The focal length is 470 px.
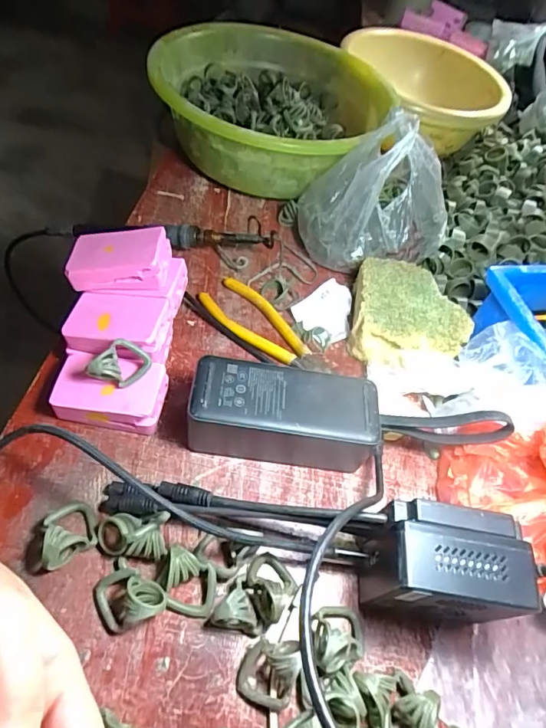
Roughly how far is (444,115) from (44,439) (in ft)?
1.925

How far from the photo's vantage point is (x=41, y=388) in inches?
13.64

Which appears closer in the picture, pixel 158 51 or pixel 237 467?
pixel 237 467

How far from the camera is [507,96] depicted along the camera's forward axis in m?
0.631

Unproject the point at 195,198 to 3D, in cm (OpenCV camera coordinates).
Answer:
(-8.6, -18.4, 52.1)

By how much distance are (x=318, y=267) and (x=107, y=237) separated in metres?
0.213

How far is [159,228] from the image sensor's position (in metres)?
0.366

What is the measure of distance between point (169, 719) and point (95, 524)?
0.114 m

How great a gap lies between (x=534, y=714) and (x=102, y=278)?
0.399 m

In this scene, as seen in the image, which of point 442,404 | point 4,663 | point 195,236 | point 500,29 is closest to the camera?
point 4,663

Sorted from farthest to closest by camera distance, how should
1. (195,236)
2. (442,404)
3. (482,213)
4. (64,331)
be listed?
(482,213) > (195,236) > (442,404) > (64,331)

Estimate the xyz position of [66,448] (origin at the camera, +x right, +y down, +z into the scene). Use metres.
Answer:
(-0.143, 0.059, 0.324)

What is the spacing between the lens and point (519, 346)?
36.6 centimetres

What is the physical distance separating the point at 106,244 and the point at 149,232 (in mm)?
33

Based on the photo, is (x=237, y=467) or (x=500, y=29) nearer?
(x=237, y=467)

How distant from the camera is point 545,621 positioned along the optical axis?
0.309 metres

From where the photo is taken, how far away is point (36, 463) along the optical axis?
315 mm

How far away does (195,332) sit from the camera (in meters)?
0.406

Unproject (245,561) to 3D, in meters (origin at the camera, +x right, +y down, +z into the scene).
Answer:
(-0.017, 0.127, 0.301)

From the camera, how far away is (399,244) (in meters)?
0.456

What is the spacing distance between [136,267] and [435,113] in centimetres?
45.7

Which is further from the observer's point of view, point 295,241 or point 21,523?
point 295,241

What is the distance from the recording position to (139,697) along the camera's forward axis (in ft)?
0.822
